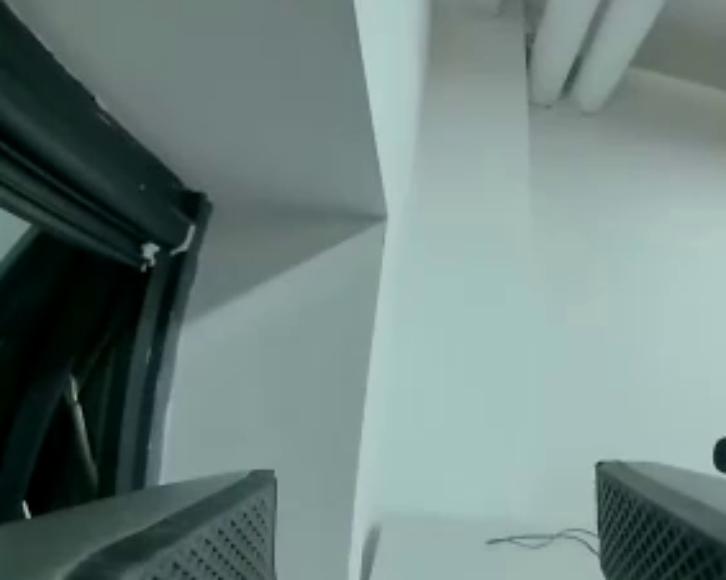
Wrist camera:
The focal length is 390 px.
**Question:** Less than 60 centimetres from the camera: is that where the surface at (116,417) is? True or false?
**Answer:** true

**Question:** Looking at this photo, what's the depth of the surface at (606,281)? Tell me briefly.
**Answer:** About 117 centimetres from the camera.

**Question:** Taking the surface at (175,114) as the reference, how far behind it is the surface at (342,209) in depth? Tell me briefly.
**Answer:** Looks like 17 centimetres.

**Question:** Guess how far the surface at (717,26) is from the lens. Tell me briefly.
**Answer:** 112 centimetres from the camera.

